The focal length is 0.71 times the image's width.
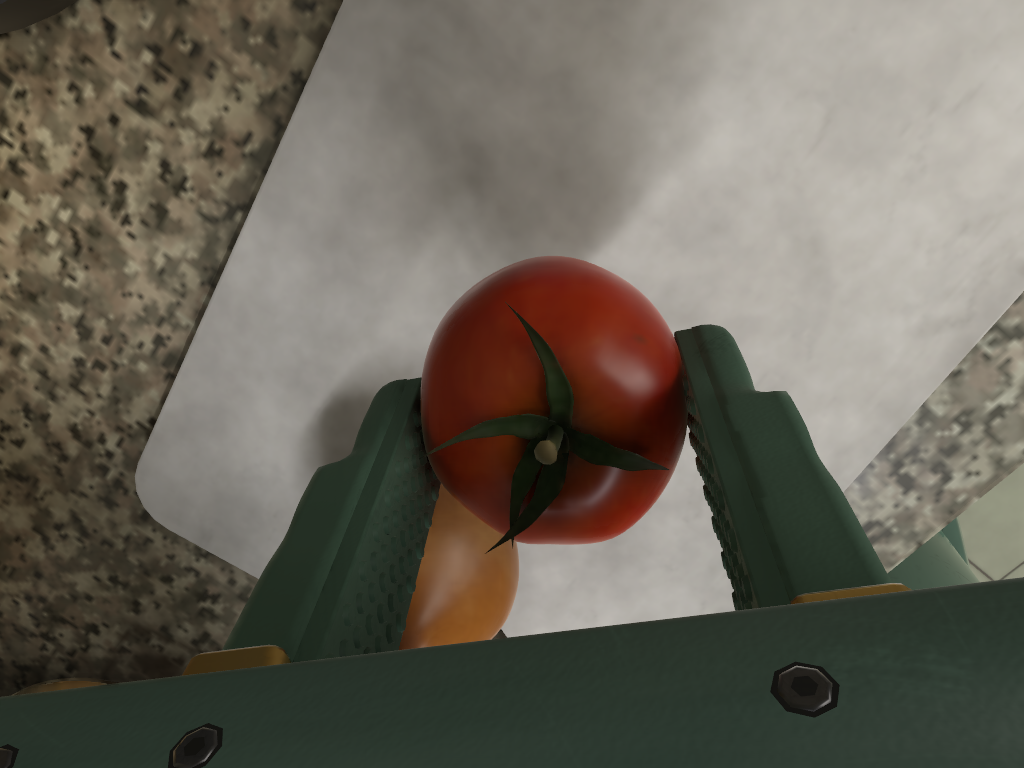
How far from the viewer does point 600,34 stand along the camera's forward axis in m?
0.18

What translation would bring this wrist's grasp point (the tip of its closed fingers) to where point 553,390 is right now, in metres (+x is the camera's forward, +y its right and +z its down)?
(-0.031, -0.002, -0.001)

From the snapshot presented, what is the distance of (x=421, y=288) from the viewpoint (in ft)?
0.69

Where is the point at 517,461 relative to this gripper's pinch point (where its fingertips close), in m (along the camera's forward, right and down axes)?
(-0.025, -0.008, 0.011)

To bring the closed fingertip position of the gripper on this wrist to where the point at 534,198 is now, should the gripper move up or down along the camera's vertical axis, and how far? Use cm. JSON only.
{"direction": "up", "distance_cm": 5.2}

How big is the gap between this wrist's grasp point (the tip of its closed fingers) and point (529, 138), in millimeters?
78

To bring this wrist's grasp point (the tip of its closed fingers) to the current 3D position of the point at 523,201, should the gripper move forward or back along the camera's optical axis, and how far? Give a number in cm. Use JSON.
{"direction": "forward", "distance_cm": 4.6}

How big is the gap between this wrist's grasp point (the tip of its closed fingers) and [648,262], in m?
0.07

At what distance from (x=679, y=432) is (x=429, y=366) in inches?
1.84

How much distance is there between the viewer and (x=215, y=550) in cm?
24.8

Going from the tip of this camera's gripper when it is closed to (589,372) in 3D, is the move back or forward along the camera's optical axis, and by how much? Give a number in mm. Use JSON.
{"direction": "back", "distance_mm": 31}

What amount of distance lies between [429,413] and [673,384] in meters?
0.04

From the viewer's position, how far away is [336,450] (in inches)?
9.05

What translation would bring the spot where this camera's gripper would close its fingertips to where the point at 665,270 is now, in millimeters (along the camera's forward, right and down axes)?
(48, 33, -33)

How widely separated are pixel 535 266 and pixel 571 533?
0.05 meters

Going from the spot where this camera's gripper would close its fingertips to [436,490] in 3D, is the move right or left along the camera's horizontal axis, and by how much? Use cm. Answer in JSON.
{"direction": "left", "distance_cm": 2.4}

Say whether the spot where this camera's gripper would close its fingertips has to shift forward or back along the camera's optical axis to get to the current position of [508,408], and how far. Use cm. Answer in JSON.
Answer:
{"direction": "back", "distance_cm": 2.8}

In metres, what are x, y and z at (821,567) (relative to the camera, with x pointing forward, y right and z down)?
(0.081, 0.034, 0.020)

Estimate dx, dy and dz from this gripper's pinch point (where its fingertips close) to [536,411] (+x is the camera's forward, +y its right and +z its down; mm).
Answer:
(-27, -5, 2)

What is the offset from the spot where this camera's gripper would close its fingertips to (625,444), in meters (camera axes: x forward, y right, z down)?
(-0.027, 0.010, 0.008)
